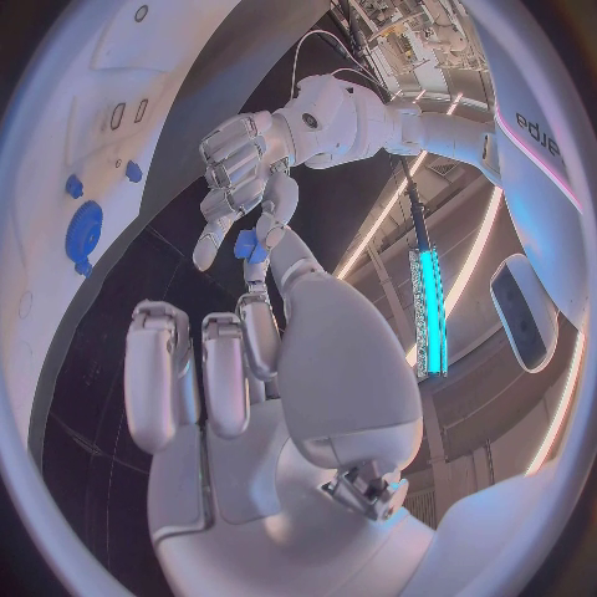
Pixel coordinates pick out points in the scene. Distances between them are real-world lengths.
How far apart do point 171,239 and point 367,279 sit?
298.8 centimetres

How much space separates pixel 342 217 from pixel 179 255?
109.5 centimetres

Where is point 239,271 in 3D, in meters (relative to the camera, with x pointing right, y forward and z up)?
(-0.320, 0.961, 0.124)

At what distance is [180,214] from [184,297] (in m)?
0.338

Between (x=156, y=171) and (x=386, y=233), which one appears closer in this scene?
(x=156, y=171)

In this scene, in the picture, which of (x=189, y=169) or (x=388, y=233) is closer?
(x=189, y=169)

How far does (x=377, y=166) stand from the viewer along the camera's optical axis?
3.603 feet

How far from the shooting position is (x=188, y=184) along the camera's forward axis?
465mm

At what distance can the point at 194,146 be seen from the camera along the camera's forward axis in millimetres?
317

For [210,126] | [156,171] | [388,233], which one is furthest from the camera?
[388,233]

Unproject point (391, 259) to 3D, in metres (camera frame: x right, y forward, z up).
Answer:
(1.809, 2.760, 0.569)

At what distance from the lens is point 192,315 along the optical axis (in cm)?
74.3

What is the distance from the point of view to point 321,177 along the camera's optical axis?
94.9cm

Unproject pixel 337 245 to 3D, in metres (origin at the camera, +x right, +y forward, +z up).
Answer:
(0.349, 1.264, 0.328)

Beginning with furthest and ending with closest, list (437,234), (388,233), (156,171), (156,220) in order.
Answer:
(388,233)
(437,234)
(156,220)
(156,171)

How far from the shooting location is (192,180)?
1.572 feet

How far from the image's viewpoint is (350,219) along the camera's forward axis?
3.965 feet

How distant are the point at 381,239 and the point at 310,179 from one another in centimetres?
269.4

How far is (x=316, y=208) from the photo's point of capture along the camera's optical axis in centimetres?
103.7

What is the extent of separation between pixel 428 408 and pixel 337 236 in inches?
75.12

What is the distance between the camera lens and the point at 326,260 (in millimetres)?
1272

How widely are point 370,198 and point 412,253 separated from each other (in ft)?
2.856

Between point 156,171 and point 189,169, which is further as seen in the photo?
point 189,169
